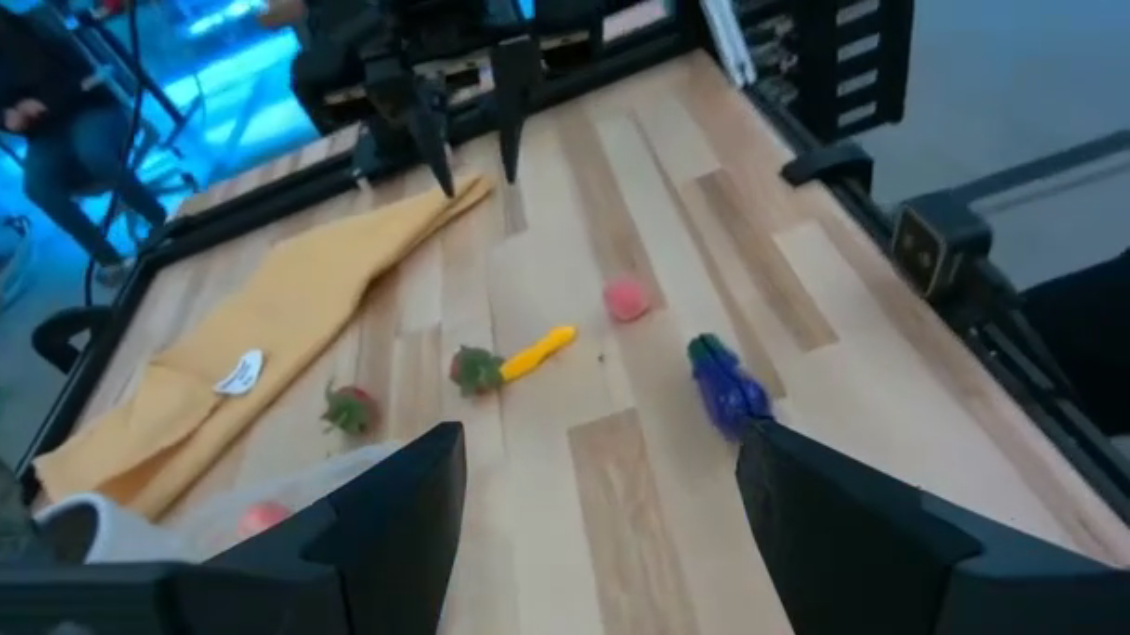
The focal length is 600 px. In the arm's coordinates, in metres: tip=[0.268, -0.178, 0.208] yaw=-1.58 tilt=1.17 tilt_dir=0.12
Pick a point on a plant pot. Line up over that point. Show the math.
Plant pot: at (91, 530)
Going straight down, the gripper lands: below the image
Gap right in the image ≈ -0.355 m
Gap up in the image ≈ 0.120 m
Image right, in the arm's axes = (cos(yaw), sin(yaw)) = (cos(-1.58), sin(-1.58)) = (-0.009, -1.000)
Image up, in the arm's axes = (-sin(yaw), cos(yaw)) = (1.000, -0.009)
Move = gap right × image right + gap up × image up = -0.355 × (-0.009, -1.000) + 0.120 × (1.000, -0.009) = (0.123, 0.354) m
Target = tip + move = (0.268, -0.178) + (0.123, 0.354) = (0.391, 0.176) m
Length of the move = √(0.123² + 0.354²) = 0.375 m
Lined up already (within 0.02 m)? 0.375 ≥ 0.02, so no
